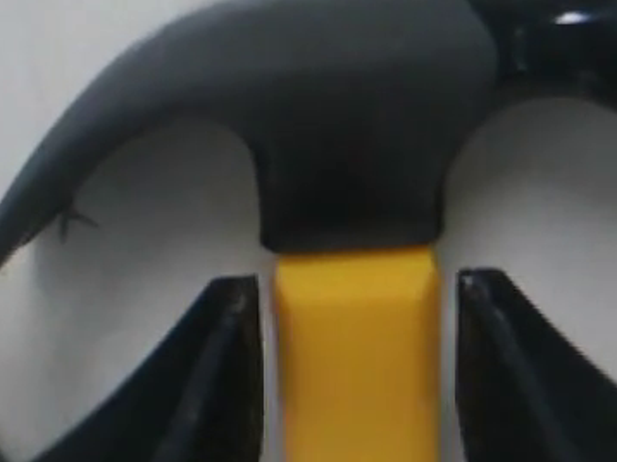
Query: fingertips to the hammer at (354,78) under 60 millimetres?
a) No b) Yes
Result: b) Yes
